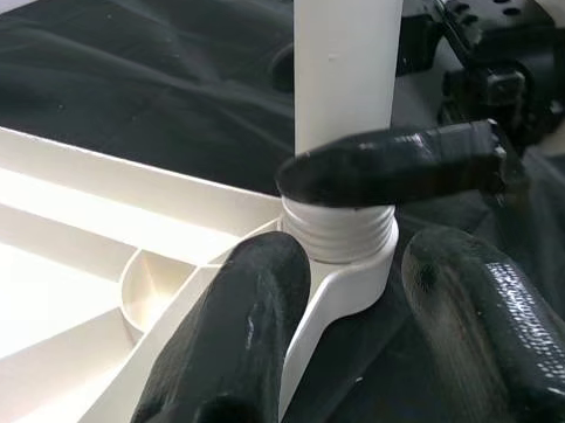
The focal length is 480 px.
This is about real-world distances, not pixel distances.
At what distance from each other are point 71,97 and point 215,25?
179mm

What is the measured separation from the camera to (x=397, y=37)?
15.2cm

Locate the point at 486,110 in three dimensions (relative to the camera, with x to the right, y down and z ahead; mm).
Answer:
(72, -36, 163)

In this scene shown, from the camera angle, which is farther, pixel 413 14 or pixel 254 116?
pixel 254 116

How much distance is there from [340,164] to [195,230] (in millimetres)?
117

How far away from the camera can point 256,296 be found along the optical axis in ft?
0.23

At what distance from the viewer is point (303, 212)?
180 mm

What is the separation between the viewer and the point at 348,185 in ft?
0.46

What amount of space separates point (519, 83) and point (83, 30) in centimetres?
43.3

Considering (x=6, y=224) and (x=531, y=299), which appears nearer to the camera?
(x=531, y=299)

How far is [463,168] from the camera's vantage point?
14.6 cm

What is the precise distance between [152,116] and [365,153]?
0.788 feet

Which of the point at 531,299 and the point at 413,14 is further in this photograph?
the point at 413,14

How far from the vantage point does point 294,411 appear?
0.18 m

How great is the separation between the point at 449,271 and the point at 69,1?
56.4 cm

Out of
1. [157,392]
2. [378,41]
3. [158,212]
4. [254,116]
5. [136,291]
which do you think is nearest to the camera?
[157,392]

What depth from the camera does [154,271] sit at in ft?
0.67

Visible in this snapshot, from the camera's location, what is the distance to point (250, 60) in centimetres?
41.4

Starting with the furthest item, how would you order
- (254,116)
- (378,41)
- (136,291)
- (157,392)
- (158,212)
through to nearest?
(254,116) → (158,212) → (136,291) → (378,41) → (157,392)

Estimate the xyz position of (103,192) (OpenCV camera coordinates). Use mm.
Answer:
(-99, -10, 267)

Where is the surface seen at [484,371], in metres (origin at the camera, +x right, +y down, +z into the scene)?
(0.027, 0.021, 0.060)

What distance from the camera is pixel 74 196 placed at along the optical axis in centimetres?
27.0

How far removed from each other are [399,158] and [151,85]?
0.948ft
